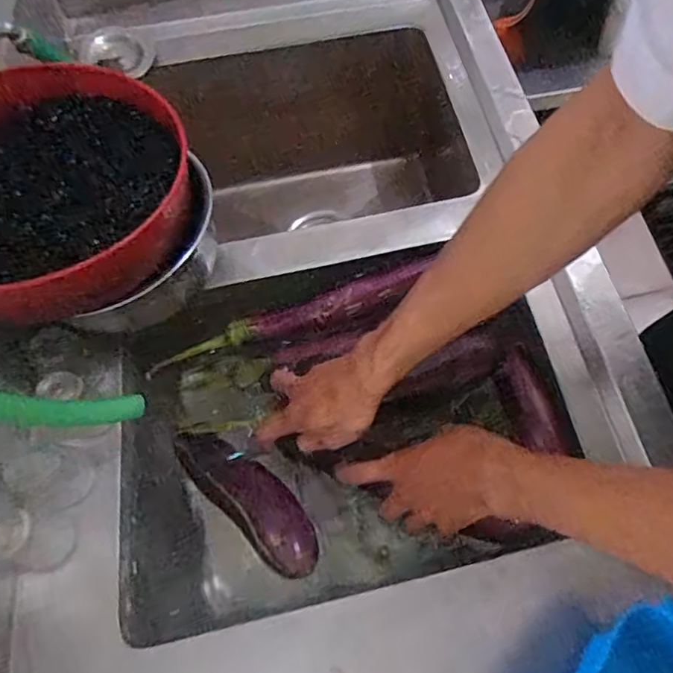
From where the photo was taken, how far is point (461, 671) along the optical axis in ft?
1.45

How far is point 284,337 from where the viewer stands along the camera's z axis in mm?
592

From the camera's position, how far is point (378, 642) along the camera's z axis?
0.46 m

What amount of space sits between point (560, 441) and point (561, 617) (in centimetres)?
14.6

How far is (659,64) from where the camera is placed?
254mm

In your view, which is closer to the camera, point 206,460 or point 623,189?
point 623,189

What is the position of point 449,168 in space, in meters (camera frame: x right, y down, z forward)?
(0.196, -0.293, 0.947)

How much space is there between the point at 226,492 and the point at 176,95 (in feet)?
1.77

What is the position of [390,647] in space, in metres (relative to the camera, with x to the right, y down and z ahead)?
(0.044, 0.234, 0.454)

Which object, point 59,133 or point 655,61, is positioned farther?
point 59,133

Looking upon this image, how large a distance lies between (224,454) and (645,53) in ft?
1.53

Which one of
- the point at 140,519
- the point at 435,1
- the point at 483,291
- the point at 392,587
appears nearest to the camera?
the point at 483,291

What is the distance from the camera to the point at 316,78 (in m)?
0.81

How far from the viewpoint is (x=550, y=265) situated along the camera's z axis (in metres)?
0.37

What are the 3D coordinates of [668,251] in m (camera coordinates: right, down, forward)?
(0.321, -0.082, 0.510)

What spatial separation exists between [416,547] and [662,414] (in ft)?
0.81

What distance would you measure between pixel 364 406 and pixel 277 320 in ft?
0.56

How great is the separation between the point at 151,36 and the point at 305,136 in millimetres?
256

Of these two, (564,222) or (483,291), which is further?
(483,291)

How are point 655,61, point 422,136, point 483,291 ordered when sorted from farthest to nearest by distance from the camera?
point 422,136 > point 483,291 > point 655,61

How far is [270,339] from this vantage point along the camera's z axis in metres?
0.59

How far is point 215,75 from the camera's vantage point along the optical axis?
764 mm

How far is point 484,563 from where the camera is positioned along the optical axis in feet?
1.53
